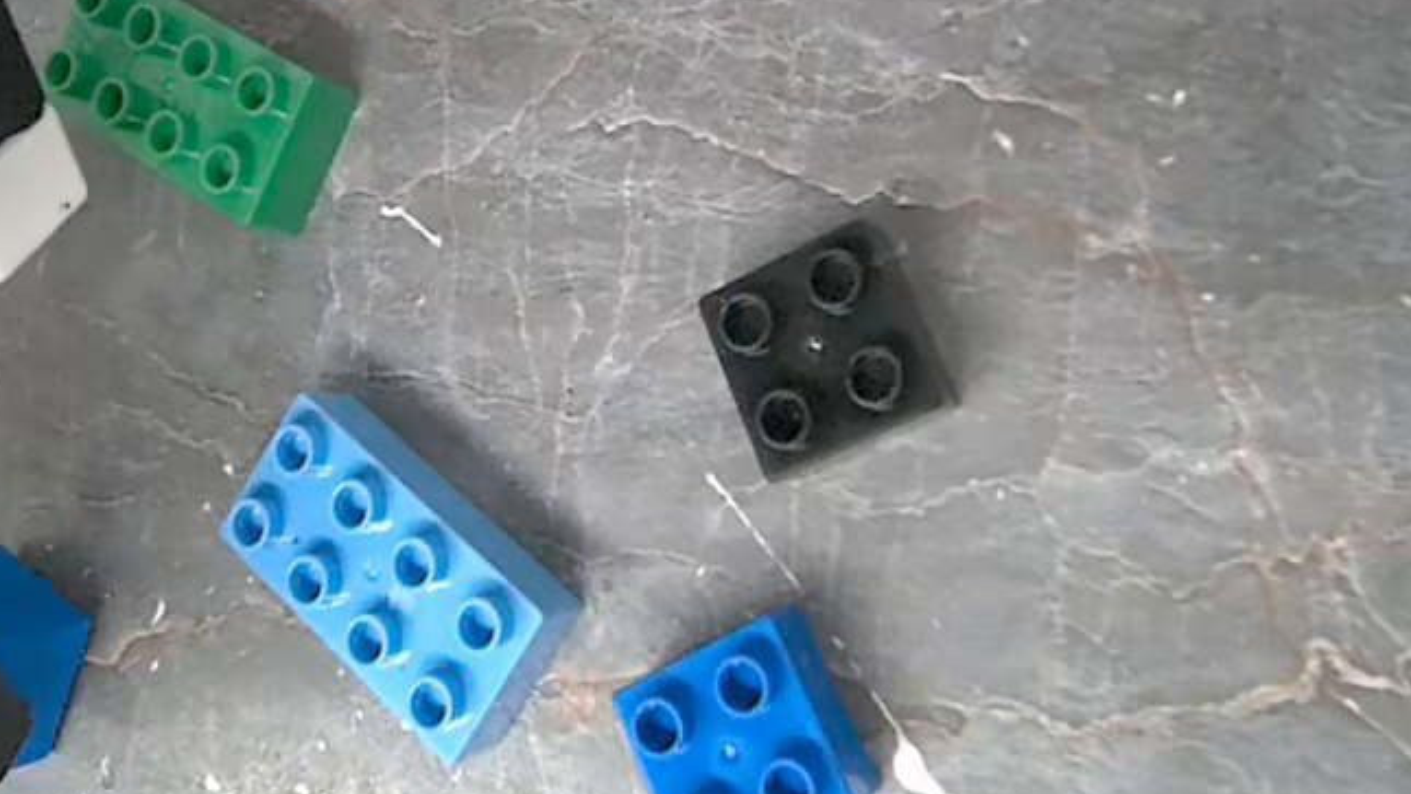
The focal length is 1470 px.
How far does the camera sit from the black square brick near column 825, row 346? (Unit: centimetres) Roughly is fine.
The black square brick near column 825, row 346 sits about 24 cm away.
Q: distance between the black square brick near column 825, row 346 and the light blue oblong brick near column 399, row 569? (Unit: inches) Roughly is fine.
The distance is about 3 in.
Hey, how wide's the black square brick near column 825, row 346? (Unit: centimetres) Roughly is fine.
Just about 3 cm.
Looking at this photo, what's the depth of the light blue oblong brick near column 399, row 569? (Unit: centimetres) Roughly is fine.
27 cm.
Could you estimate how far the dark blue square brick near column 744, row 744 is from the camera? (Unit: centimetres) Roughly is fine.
The camera is 24 cm from the dark blue square brick near column 744, row 744.
